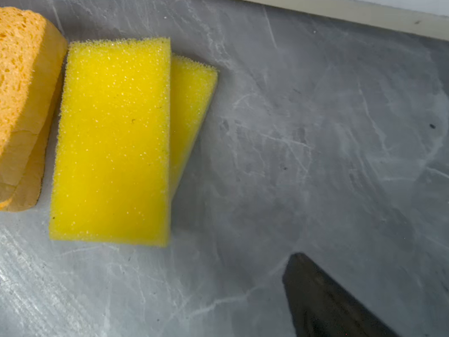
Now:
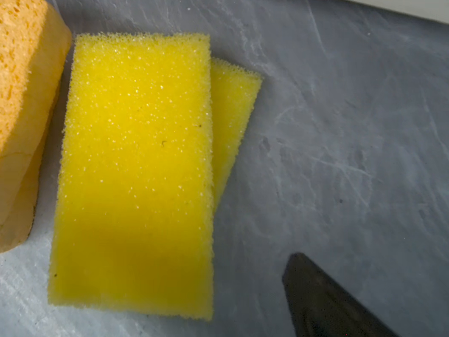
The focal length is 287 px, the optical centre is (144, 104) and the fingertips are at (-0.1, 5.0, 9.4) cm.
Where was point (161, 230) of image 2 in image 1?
[130, 184]
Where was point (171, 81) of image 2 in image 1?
[140, 74]
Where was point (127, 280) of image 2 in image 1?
[105, 220]
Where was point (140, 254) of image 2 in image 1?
[114, 201]
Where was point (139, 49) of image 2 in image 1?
[117, 51]
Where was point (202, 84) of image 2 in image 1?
[163, 76]
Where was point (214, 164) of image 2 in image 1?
[173, 136]
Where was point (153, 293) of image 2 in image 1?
[124, 229]
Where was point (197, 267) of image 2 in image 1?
[156, 210]
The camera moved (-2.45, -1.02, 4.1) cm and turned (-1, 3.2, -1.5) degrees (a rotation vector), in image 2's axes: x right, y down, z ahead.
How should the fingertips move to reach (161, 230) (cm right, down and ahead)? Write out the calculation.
Same point in image 1: (130, 184)
Lens distortion: small
Without the rotation = (130, 184) rotated by (1, -3.2, 1.5) degrees = (112, 178)
Parallax in y = 178 - 230 = -52 px
Pixels from centre = 178 - 104 = 74 px
Depth = (focal length * move down - pixels from centre * move ahead) / parallax = (287 * (-1.02) - 74 * 4.1) / (-52) = (-292.74 - 303.4) / (-52) = -596.14 / (-52) = 11.5 cm
Right of the camera ≈ 0.7 cm
Down from the camera ≈ 4.7 cm
From the fingertips = (right, down, depth) - fingertips = (0.7, 4.7, 11.5) - (-0.1, 5.0, 9.4) = (0.8, -0.3, 2.1) cm
If I closed now, would that point be between the fingertips? no
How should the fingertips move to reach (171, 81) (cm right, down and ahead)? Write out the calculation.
Same point in image 1: (140, 74)
Lens distortion: small
Without the rotation = (140, 74) rotated by (1, -3.2, 1.5) degrees = (125, 69)
Parallax in x = 125 - 171 = -46 px
Pixels from centre = 125 - 144 = -19 px
Depth = (focal length * move right - pixels from centre * move ahead) / parallax = (287 * (-2.45) - (-19) * 4.1) / (-46) = (-703.15 - (-77.9)) / (-46) = -625.25 / (-46) = 13.6 cm
Right of the camera = (x - centre x) * depth / focal length = (171 - 144) * 13.6 / 287 = 1.3 cm
Down from the camera = (y - centre y) * depth / focal length = (81 - 104) * 13.6 / 287 = -1.1 cm
From the fingertips = (right, down, depth) - fingertips = (1.3, -1.1, 13.6) - (-0.1, 5.0, 9.4) = (1.4, -6.1, 4.2) cm
If I closed now, would that point be between the fingertips? no
